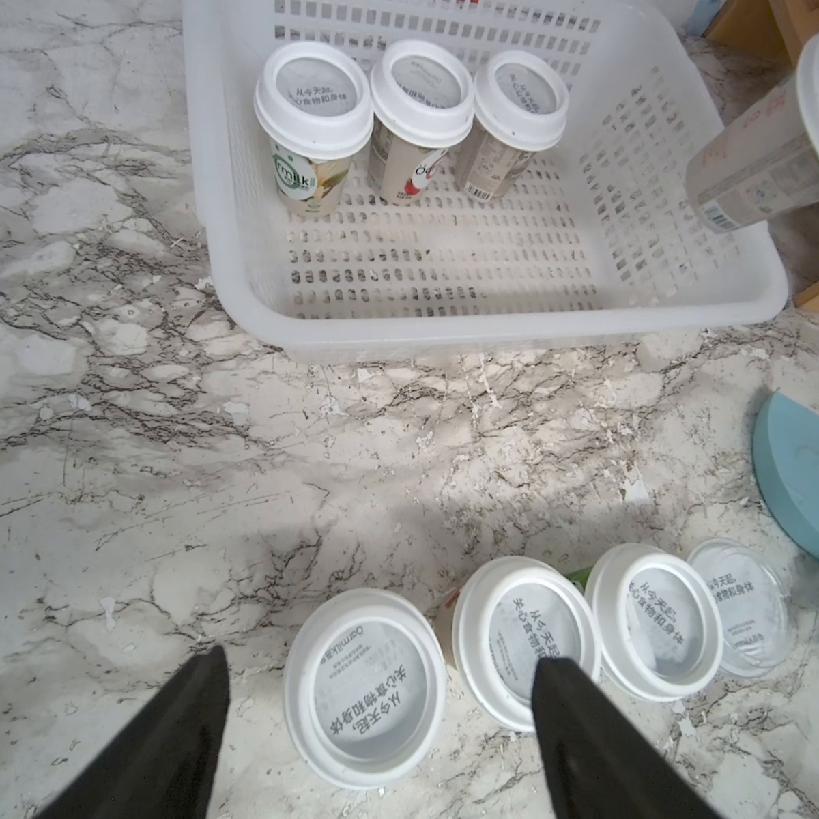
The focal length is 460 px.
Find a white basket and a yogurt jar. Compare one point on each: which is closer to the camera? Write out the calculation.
White basket: pixel (588, 260), depth ≈ 38.9 cm
Yogurt jar: pixel (311, 89), depth ≈ 27.4 cm
Compare the depths: 27.4 < 38.9
Closer to the camera: yogurt jar
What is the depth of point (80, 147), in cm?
32.0
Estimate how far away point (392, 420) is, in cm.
31.2
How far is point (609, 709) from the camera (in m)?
0.079
